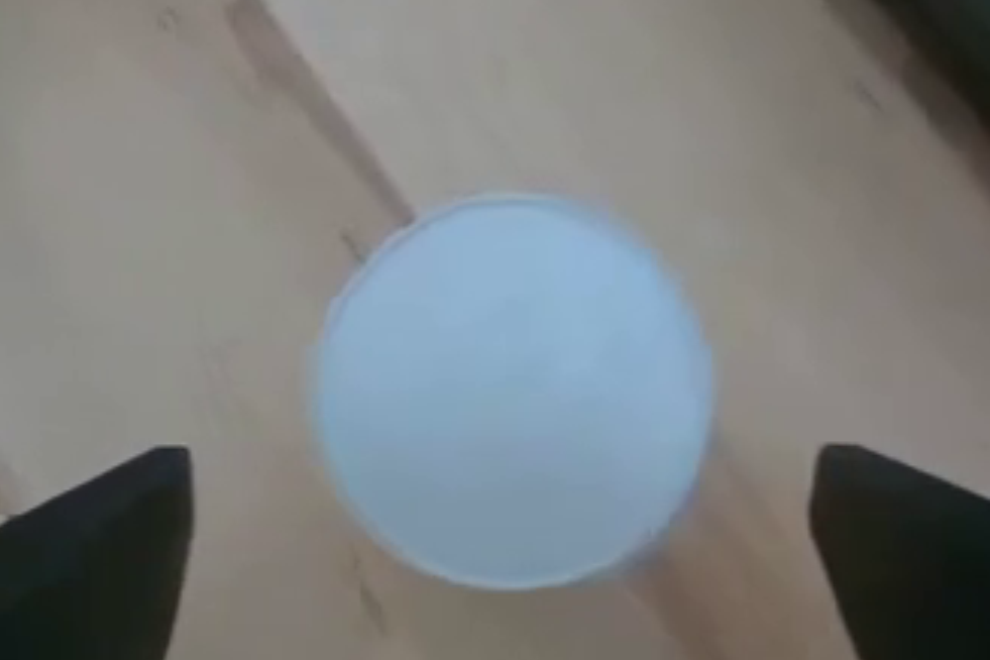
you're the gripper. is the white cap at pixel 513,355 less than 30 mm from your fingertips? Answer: Yes
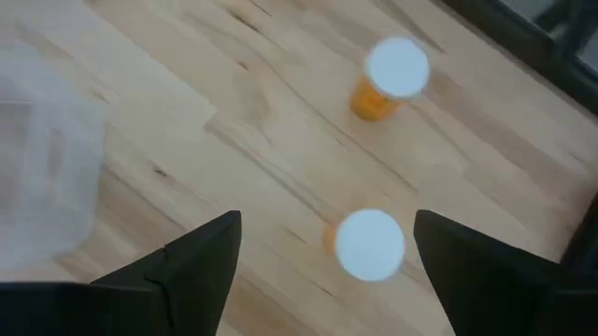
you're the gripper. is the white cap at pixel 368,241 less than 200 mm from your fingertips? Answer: Yes
